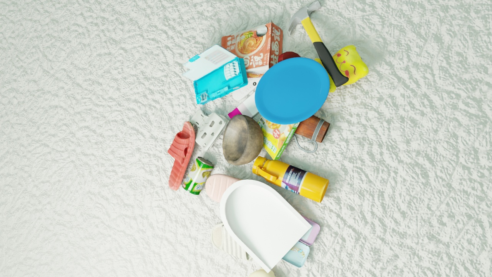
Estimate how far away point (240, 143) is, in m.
1.094
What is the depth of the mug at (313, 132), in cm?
108.7
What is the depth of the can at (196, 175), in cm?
121.0
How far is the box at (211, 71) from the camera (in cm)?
116.8
